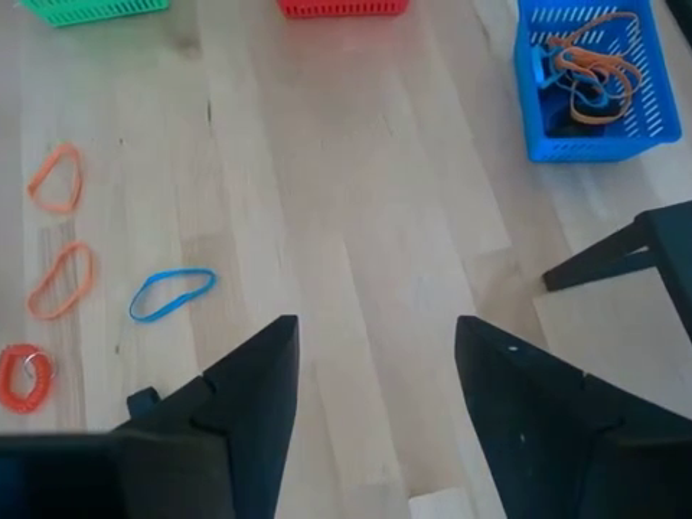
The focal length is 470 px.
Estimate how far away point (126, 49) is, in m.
0.479
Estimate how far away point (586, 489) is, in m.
0.061
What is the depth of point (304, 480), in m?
0.354
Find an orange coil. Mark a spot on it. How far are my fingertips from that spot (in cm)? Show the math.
Where the fingertips would meet: pixel (385, 335), depth ≈ 10.9 cm
Orange coil: pixel (19, 352), depth ≈ 38.3 cm
Forward = object depth − fingertip depth = 38.3 − 10.9 = 27.4 cm
Right of the fingertips ≈ -27.6 cm
Down from the fingertips ≈ 6.1 cm
Distance = √(forward² + right² + down²) = √(27.4² + (-27.6)² + 6.1²) = 39.4 cm
